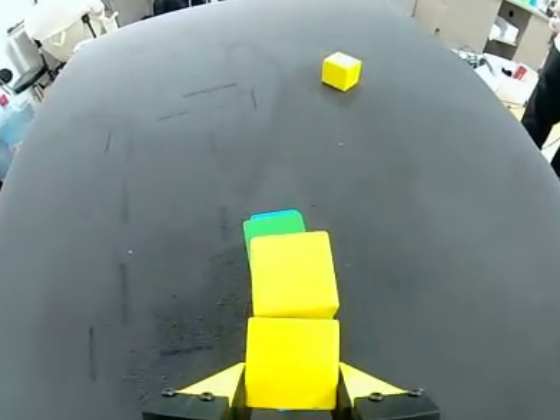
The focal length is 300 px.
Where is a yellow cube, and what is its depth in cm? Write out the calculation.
Position in the image: (291, 361)
Endpoints: (245, 362), (338, 365)
Apparent span = √((338 - 245)² + (365 - 362)²) = 93 px
Actual span ≈ 3.2 cm
Depth = focal length × actual span / apparent span = 300 × 3.2 / 93 = 10.3 cm
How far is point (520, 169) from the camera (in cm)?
25.2
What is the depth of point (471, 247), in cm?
21.3
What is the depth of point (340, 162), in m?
0.25
